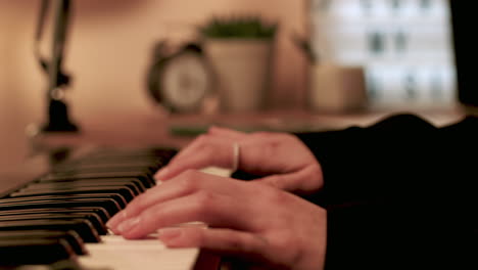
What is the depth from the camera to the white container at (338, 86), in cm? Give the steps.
Opposite edges: (309, 91), (366, 91)
Physical size parallel to the image plane ≈ 9.1 cm
Apparent size = 366 - 309 = 57 px
Focal length ≈ 1110 px
Depth = focal length * physical size / apparent size = 1110 * 9.1 / 57 = 177.2 cm
